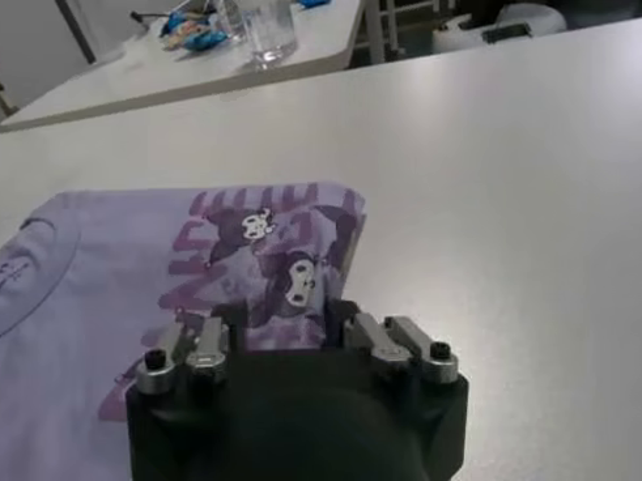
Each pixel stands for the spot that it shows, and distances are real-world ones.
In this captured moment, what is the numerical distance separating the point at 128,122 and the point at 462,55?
0.406 metres

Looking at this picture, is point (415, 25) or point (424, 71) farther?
point (415, 25)

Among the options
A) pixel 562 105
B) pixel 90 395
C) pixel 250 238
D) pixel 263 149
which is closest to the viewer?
pixel 90 395

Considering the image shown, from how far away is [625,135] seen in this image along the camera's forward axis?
293 millimetres

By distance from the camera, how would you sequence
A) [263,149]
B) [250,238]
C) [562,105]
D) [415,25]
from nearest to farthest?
[250,238], [562,105], [263,149], [415,25]

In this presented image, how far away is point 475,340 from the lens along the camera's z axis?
7.99 inches

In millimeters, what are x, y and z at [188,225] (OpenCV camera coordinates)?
(-88, -10, 284)

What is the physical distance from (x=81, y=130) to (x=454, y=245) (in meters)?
0.532

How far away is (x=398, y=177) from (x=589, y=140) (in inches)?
4.99

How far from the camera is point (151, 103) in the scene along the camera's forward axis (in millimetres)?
623

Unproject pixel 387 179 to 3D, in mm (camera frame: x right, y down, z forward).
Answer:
(48, -44, 317)

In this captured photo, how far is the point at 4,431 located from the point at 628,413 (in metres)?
0.277

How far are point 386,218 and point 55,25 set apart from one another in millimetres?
1977

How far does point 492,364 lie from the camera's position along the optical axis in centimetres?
19.2

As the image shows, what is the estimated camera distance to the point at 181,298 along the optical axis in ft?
0.796

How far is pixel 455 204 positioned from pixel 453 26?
2.137 m

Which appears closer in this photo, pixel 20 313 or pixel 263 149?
pixel 20 313

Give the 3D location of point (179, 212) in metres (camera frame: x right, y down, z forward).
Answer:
(-0.099, -0.020, 0.298)

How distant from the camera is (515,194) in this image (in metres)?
0.273

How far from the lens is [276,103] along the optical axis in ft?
1.556

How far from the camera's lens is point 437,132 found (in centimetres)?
35.0

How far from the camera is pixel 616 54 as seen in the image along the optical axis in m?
0.378
